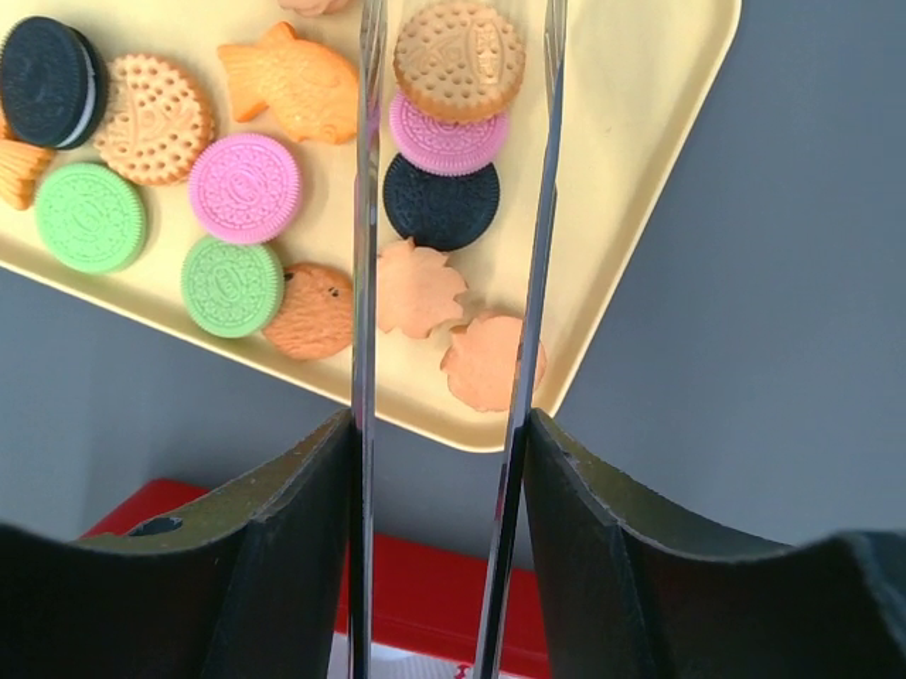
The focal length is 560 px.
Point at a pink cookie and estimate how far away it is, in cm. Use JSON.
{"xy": [244, 180], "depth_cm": 21.6}
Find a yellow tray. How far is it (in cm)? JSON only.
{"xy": [643, 60], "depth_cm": 21.5}
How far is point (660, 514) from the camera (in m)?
0.080
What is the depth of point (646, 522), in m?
0.076
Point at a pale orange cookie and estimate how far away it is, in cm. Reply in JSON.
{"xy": [460, 53], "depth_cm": 19.8}
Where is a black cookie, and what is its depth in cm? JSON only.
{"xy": [445, 212], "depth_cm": 21.9}
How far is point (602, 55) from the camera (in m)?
0.215
